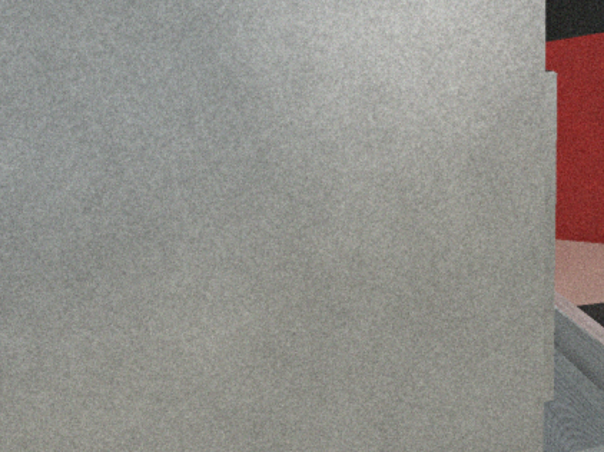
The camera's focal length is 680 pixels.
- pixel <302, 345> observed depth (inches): 10.3
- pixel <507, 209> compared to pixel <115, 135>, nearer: pixel <115, 135>
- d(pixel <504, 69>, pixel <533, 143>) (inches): 1.2
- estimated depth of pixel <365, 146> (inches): 9.5
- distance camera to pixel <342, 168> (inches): 9.6
